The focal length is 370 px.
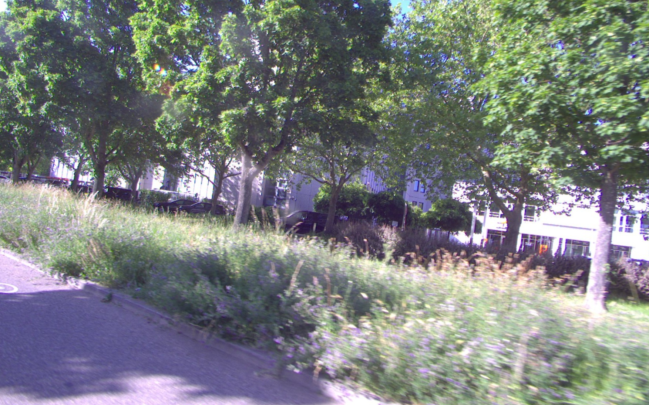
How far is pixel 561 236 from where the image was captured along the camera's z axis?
39221mm

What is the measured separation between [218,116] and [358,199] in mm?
27041

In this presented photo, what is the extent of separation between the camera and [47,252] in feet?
17.7

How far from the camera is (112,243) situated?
19.2 feet

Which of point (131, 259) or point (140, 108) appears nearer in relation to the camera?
point (131, 259)

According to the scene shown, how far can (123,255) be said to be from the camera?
5879mm

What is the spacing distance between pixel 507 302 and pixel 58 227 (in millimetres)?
7281

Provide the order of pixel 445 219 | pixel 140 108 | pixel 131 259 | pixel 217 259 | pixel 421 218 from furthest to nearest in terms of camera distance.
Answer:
1. pixel 421 218
2. pixel 445 219
3. pixel 140 108
4. pixel 131 259
5. pixel 217 259

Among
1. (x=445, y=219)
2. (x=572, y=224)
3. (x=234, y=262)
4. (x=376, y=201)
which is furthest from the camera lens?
(x=572, y=224)

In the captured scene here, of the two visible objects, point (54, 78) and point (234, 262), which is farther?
point (54, 78)

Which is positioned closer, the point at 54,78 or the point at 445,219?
the point at 54,78

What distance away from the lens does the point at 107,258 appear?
543cm

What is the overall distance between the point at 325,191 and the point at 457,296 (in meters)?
33.2

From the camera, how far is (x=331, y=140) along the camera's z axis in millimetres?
13202

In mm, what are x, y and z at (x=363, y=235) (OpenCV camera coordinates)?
(1878, 1531, 17505)

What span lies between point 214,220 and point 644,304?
26.8m

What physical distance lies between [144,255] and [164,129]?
10.7 m

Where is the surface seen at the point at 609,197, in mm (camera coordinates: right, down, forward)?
(6697, -117, 8431)

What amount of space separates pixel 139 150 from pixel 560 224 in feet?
135

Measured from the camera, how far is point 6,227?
278 inches

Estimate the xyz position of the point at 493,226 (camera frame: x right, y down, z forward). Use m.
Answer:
(19.49, 2.72, 41.57)

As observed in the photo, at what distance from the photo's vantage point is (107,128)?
1745 centimetres

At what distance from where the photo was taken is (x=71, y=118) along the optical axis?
16775 millimetres
